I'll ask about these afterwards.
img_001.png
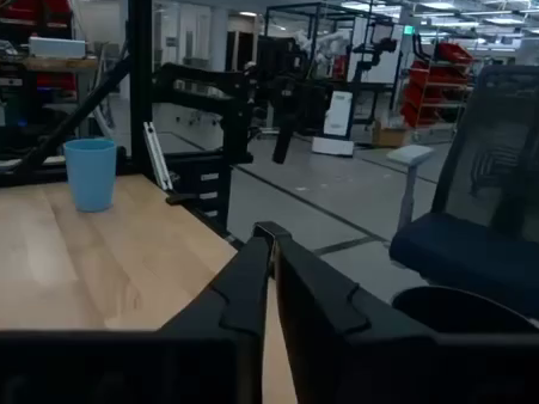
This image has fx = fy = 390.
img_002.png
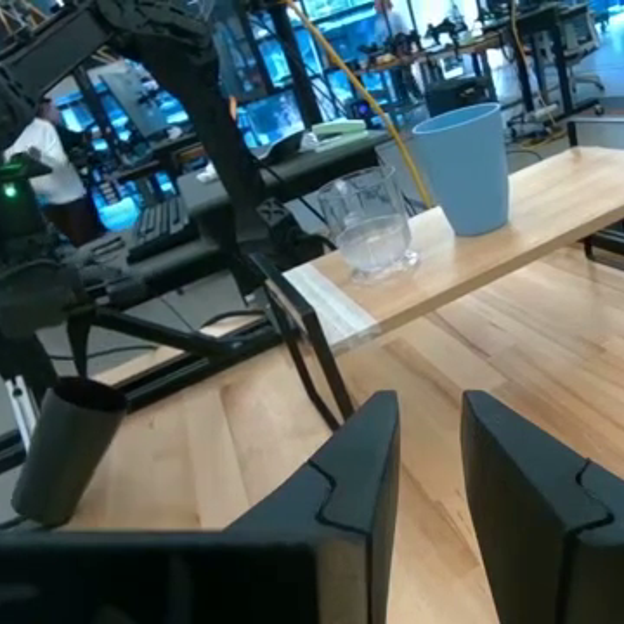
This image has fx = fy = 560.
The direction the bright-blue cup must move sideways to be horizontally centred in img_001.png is right.
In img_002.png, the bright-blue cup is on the right.
